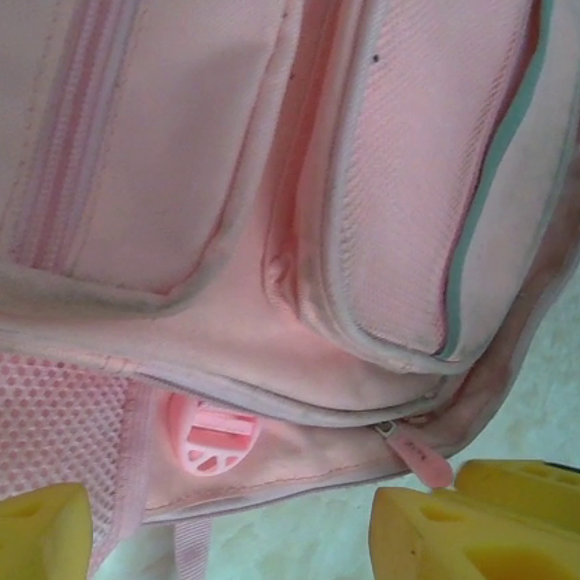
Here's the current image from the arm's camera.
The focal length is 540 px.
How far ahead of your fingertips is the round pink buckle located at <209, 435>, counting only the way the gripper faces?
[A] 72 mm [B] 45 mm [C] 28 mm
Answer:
A
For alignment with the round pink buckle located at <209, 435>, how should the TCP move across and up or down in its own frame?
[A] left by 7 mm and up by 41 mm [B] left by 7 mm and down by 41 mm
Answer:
B
